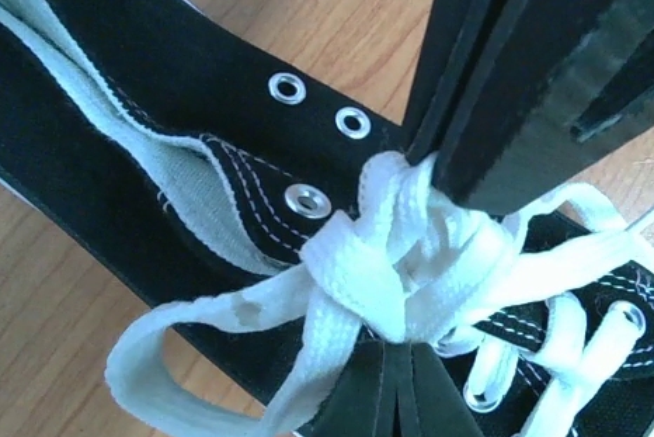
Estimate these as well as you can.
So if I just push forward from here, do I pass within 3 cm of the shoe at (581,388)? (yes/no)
No.
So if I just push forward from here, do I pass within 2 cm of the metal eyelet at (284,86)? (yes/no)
No.
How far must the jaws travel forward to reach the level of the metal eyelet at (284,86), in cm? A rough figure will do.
5 cm.
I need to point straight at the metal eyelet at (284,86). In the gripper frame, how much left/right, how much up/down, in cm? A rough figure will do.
Left 3 cm and up 4 cm.
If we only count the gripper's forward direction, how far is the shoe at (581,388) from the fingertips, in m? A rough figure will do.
0.02 m.
